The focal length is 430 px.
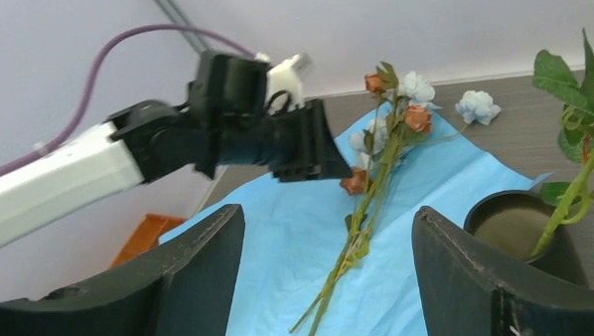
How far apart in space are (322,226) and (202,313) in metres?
0.610

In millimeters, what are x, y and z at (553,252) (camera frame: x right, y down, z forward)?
(179, 59, 284)

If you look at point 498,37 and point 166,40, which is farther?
point 166,40

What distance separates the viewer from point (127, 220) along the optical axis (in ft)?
3.039

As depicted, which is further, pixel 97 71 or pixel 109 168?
pixel 97 71

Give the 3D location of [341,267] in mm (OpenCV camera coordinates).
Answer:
(66, 146, 628)

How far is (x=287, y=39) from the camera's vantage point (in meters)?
0.907

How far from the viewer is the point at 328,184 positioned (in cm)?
76.4

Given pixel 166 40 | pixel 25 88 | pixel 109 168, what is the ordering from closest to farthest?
1. pixel 109 168
2. pixel 25 88
3. pixel 166 40

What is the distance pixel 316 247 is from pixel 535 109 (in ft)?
1.316

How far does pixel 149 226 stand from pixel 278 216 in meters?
0.311

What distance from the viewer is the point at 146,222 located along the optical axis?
0.941 metres

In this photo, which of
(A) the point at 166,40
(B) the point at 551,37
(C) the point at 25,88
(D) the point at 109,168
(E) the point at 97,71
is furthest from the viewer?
(A) the point at 166,40

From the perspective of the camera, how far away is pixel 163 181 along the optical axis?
985 mm

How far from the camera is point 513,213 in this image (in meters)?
0.334

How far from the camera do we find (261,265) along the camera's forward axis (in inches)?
28.44

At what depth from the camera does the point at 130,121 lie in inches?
16.55

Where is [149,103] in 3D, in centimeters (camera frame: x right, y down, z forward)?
(-14.7, -6.5, 44.4)

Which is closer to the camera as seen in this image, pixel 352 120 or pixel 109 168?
pixel 109 168

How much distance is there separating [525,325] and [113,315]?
6.0 centimetres

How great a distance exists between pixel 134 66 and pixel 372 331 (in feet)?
2.348

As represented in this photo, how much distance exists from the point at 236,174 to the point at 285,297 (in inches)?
14.29

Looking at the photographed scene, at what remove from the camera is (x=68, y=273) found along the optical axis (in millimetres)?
837
